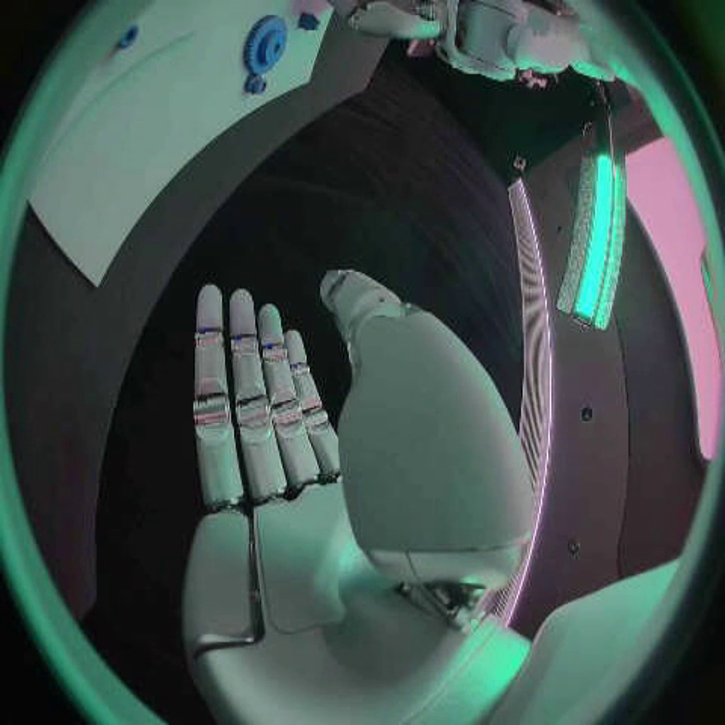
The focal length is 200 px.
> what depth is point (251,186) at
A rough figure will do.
0.29 meters
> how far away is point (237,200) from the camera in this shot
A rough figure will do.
0.27 meters
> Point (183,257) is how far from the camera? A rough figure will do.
0.22 meters
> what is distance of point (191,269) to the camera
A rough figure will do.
0.23 meters
